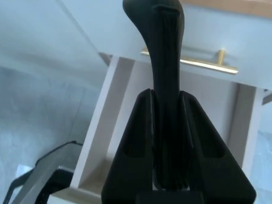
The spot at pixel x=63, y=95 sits 1.087 m from the camera.
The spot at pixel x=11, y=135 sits 1.106 m from the camera.
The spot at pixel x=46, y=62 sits 0.658 m from the camera.
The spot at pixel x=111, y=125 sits 0.549 m from the camera.
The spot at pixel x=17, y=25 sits 0.426 m from the camera.
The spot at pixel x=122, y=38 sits 0.359 m from the camera.
